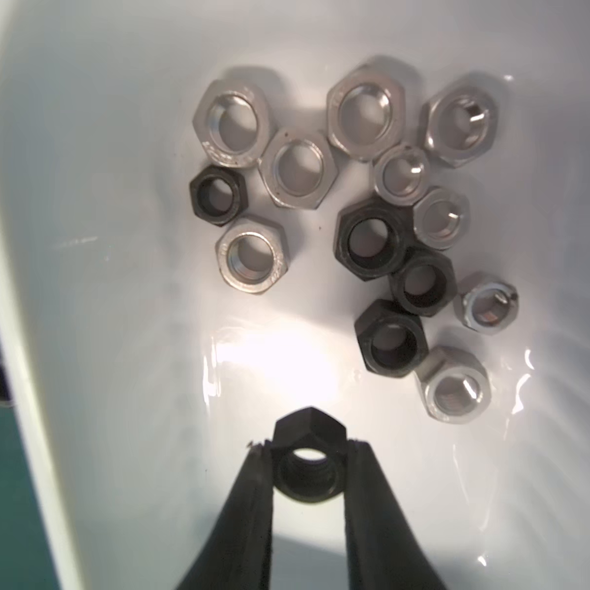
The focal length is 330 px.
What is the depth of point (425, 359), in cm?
12.1
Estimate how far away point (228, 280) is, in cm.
11.7
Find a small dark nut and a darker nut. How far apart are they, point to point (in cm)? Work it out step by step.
Small dark nut: pixel (425, 302), depth ≈ 12.0 cm
Darker nut: pixel (392, 361), depth ≈ 12.2 cm
Offset across the image ≈ 2.3 cm
Depth offset = 12.2 − 12.0 = 0.2 cm
Distance = √(offset across the image² + depth offset²) = √(2.3² + 0.2²) = 2.3 cm
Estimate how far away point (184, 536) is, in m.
0.143
